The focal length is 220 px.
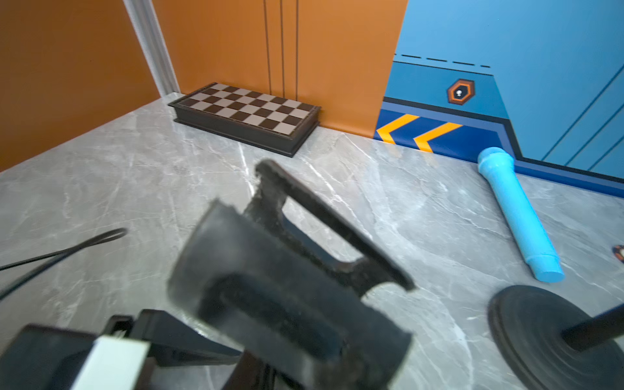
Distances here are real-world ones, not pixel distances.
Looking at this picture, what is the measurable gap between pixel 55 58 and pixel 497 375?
826mm

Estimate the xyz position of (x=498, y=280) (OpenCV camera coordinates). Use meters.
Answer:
(0.241, 0.104, 0.273)

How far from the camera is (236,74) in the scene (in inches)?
22.37

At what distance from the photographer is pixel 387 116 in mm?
492

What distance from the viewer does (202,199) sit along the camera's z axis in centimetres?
34.8

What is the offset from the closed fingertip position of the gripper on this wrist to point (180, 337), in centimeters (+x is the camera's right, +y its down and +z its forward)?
(-9.5, 5.4, 7.1)

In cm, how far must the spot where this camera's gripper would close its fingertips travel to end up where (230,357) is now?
13.0

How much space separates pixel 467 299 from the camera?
0.834 ft

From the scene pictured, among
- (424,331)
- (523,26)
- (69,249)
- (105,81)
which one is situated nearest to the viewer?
(424,331)

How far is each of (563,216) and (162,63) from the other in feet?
3.07

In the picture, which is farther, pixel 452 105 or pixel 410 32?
pixel 452 105

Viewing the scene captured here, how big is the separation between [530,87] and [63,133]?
0.92 m

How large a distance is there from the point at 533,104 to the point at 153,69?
0.88m

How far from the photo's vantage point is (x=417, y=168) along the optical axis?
42.7 cm

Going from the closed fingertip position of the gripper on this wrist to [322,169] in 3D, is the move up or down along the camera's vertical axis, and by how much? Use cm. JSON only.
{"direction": "up", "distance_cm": 8.8}

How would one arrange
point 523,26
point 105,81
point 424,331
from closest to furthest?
point 424,331 → point 523,26 → point 105,81

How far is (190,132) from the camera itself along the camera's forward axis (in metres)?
0.49

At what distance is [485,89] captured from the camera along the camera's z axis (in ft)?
1.31

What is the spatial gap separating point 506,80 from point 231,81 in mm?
596

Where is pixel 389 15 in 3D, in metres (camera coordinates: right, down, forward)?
(0.148, -0.289, 0.386)

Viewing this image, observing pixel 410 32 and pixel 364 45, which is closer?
pixel 410 32

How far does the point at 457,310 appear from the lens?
0.25m

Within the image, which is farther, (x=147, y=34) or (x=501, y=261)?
(x=147, y=34)

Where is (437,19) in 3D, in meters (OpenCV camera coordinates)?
(0.223, -0.267, 0.367)

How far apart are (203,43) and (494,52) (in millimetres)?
616

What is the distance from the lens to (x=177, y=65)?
0.62 meters

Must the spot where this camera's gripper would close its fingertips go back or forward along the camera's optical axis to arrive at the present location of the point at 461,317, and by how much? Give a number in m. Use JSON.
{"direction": "forward", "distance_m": 0.145}
